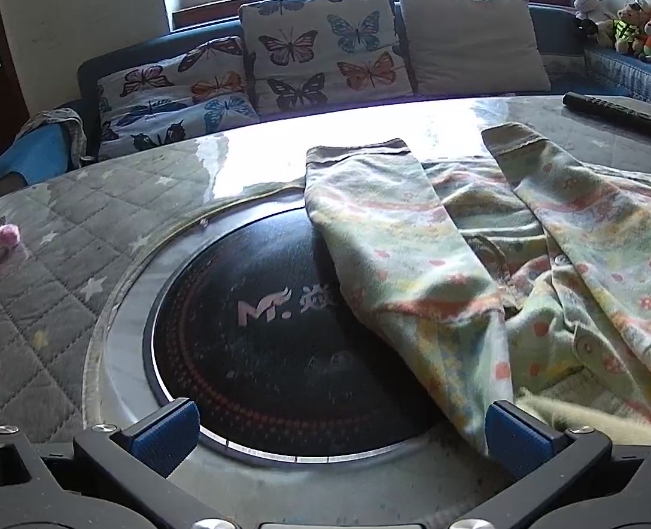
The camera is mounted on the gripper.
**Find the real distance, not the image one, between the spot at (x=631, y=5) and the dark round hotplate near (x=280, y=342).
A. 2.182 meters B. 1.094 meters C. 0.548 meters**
A

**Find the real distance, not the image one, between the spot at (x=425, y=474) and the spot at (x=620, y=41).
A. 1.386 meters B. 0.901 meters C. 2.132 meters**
C

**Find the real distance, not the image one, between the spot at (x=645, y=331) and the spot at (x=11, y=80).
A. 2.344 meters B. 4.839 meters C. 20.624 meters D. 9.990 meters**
A

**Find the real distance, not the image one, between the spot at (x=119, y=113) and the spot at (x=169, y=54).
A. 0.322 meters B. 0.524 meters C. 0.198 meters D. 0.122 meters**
A

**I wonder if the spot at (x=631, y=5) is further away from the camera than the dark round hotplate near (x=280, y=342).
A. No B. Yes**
B

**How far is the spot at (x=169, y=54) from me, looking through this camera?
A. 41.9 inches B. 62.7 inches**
B

